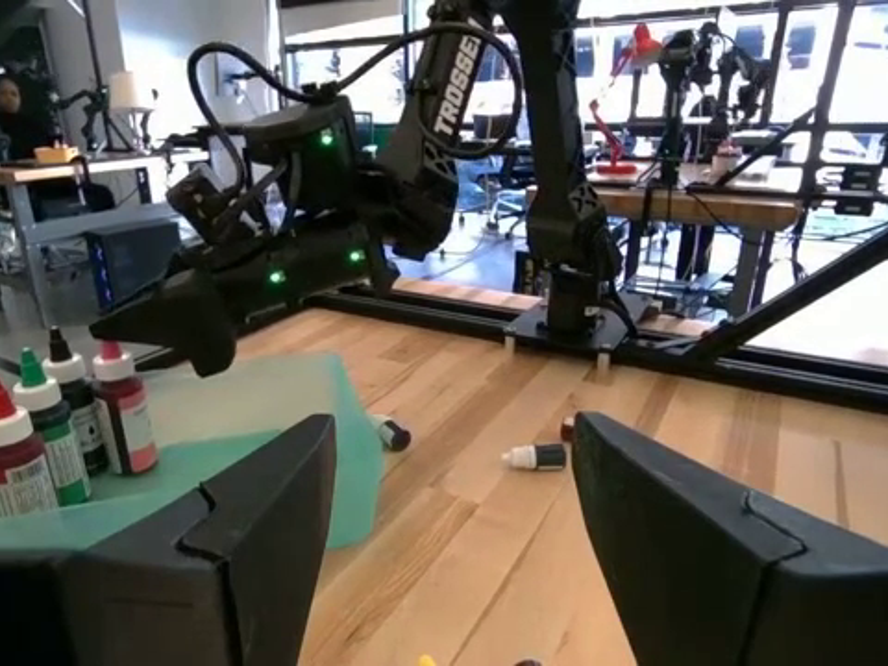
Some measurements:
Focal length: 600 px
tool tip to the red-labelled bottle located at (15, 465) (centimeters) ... 35
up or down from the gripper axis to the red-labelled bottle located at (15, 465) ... down
